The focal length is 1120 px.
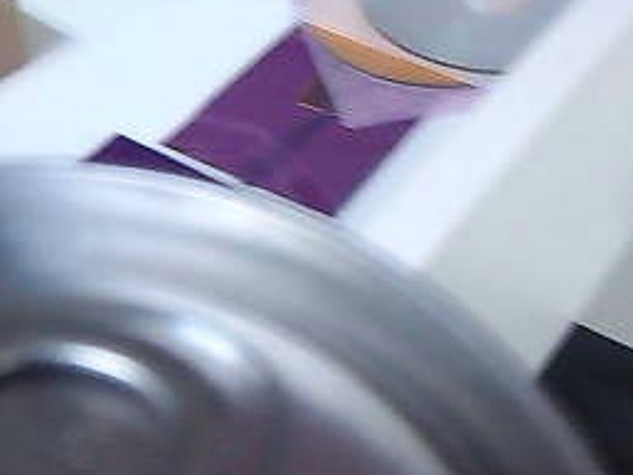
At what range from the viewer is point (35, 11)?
1.709ft

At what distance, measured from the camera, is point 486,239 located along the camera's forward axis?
288 mm

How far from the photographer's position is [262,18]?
51.7cm

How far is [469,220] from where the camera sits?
0.886ft

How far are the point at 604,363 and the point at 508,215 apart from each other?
29.7 centimetres

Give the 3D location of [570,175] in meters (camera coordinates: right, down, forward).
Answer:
(0.073, -0.018, 0.332)

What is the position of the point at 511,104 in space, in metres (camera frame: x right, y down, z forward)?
(0.050, -0.035, 0.295)

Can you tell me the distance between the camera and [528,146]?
286 millimetres

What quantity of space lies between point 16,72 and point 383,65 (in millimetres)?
163

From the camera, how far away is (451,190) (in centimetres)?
27.1

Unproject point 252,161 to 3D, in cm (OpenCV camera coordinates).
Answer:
(-2.5, -3.0, 44.4)

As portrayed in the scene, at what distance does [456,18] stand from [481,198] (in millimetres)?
252

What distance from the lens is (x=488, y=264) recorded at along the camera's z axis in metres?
0.300

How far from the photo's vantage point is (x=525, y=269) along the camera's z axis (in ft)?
1.096

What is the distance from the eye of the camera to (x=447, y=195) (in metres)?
0.269
